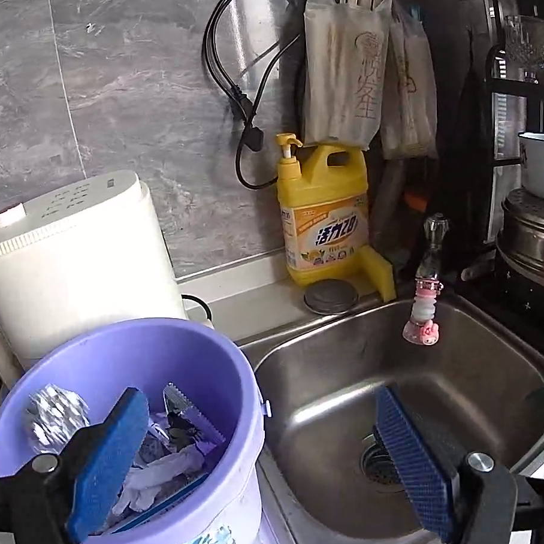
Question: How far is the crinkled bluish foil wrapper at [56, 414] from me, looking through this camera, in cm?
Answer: 22.8 centimetres

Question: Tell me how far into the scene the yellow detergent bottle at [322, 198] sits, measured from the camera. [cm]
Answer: 51.1 centimetres

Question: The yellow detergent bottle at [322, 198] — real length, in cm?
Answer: 20.7 centimetres

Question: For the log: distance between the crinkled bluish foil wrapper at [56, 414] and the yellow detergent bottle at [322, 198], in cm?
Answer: 43.1 centimetres

